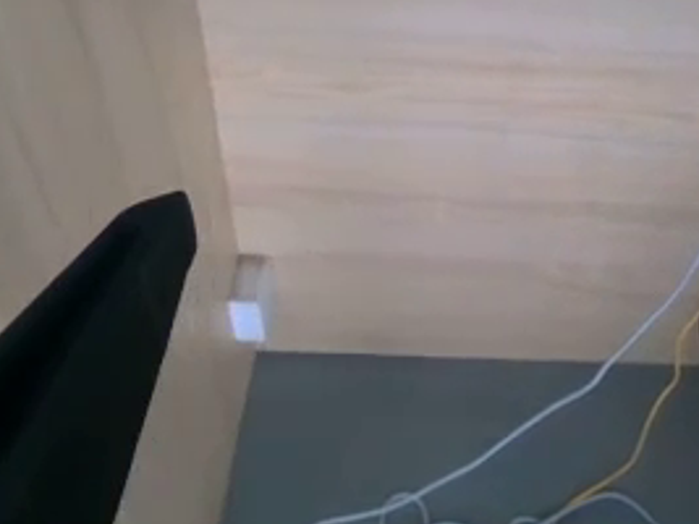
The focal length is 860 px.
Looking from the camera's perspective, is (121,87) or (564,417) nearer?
(121,87)

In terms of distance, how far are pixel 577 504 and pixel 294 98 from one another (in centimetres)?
62.7

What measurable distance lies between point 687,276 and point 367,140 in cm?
45.9

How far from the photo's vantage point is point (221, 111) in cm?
100.7

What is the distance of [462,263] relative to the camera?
1150 millimetres

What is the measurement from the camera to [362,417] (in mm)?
1237

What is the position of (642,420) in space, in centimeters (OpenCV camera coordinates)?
(41.1, 22.2, 120.2)

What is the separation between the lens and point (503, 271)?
3.792ft

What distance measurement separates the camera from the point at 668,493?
1.14 meters

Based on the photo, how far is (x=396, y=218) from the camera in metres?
1.10

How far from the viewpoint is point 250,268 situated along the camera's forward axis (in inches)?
45.37

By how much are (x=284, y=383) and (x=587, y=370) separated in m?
0.43

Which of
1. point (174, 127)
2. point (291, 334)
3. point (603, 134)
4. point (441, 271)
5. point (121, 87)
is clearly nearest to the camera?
point (121, 87)

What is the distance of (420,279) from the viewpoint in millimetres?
1179

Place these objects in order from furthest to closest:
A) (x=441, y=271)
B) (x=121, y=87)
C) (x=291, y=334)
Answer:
(x=291, y=334)
(x=441, y=271)
(x=121, y=87)

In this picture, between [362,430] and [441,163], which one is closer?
[441,163]

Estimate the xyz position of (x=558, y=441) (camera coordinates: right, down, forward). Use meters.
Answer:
(0.289, 0.246, 1.192)

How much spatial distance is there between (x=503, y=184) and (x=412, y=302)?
248mm

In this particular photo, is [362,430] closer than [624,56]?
No

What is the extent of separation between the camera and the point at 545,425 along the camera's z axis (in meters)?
1.21

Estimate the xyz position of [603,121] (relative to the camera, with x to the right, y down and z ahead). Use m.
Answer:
(0.284, -0.155, 0.962)

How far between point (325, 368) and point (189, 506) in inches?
13.46

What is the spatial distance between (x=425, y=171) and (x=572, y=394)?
416mm
